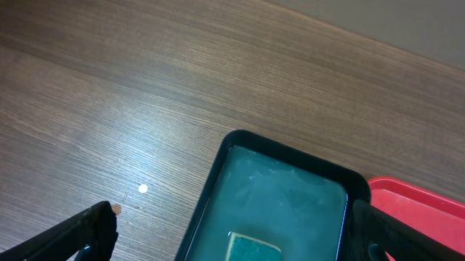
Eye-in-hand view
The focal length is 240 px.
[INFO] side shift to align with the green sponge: 17 millimetres right
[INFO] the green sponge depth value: 250 millimetres
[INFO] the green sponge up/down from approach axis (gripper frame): 152 millimetres down
